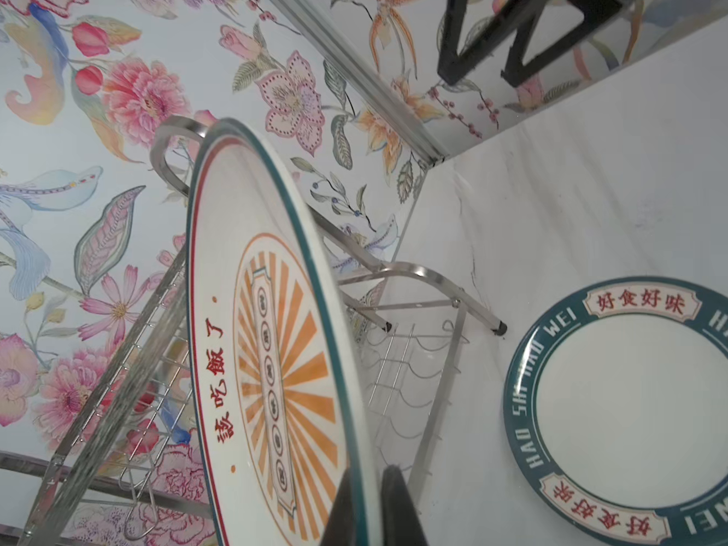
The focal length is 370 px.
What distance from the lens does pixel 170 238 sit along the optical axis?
1.900 ft

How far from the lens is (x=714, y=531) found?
21.5cm

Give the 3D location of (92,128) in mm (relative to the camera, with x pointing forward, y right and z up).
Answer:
(537, -385, 192)

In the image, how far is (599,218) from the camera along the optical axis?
0.419 metres

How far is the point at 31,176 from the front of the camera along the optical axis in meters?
0.494

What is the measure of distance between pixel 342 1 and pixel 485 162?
1.238ft

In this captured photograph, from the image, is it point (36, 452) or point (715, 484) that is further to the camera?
point (36, 452)

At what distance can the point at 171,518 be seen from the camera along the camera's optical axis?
0.532 meters

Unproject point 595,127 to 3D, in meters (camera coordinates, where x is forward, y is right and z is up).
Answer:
(0.495, 0.314, 0.184)

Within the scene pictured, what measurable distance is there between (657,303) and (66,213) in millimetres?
690

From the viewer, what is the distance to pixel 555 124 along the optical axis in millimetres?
564

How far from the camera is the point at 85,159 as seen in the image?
528mm

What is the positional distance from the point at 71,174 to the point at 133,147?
0.088 meters

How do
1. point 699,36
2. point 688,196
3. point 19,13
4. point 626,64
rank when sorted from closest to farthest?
point 688,196
point 699,36
point 19,13
point 626,64

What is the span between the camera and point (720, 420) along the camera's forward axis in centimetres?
24.8

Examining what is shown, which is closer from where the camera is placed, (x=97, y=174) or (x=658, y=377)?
(x=658, y=377)

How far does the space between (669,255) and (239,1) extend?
2.458 feet

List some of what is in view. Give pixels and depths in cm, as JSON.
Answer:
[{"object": "orange sunburst plate", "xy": [273, 369], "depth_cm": 16.5}]
